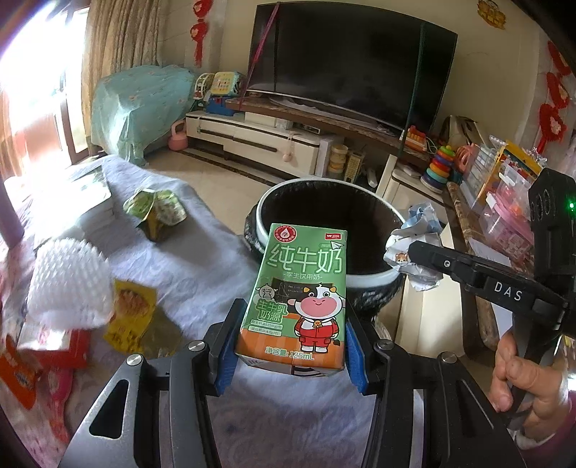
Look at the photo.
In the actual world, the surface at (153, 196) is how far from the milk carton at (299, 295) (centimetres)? 25.0 centimetres
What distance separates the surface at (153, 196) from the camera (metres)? 0.251 metres
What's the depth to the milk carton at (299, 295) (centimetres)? 10.2 centimetres
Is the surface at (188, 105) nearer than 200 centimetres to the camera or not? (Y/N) Y
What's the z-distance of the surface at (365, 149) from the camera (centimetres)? 104.9 centimetres
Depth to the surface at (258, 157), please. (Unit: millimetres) 1198 millimetres
